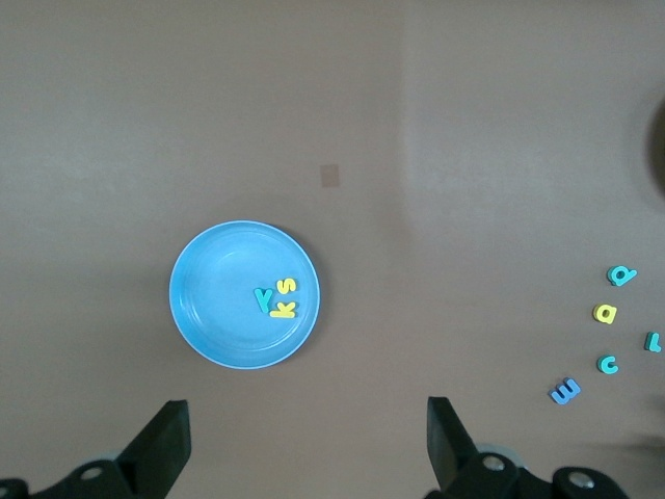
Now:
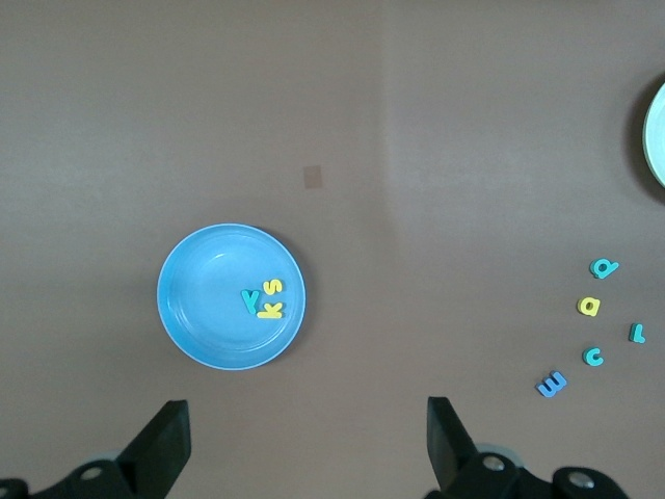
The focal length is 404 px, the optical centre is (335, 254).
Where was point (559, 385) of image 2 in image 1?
[573, 392]
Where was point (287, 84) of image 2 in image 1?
[306, 81]
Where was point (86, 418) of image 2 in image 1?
[94, 414]
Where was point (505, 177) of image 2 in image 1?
[524, 181]
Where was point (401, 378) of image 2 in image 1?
[413, 382]
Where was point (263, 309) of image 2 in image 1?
[276, 308]
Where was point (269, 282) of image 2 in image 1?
[283, 281]
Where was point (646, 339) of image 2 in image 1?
[662, 348]
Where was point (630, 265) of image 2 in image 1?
[648, 273]
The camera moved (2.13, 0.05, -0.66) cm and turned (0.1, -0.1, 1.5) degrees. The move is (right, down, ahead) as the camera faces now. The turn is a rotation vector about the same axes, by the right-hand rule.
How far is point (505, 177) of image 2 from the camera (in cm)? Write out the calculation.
Match in image 1: (524, 181)
Lens distortion: small
Corrected for the turn = (524, 181) rotated by (-0.1, 0.1, -1.5) degrees = (523, 177)
Parallax in x = 523 - 505 = 18 px
Pixels from centre = 523 - 335 = 188 px
Depth = (focal length * move right - pixels from centre * move ahead) / parallax = (404 * 2.13 - 188 * (-0.66)) / 18 = (860.52 - (-124.08)) / 18 = 984.6 / 18 = 54.7 cm
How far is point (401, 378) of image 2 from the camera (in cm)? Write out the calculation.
Match in image 1: (413, 382)
Lens distortion: small
Corrected for the turn = (413, 382) rotated by (-0.1, 0.1, -1.5) degrees = (417, 381)
Parallax in x = 417 - 401 = 16 px
Pixels from centre = 417 - 335 = 82 px
Depth = (focal length * move right - pixels from centre * move ahead) / parallax = (404 * 2.13 - 82 * (-0.66)) / 16 = (860.52 - (-54.12)) / 16 = 914.64 / 16 = 57.2 cm
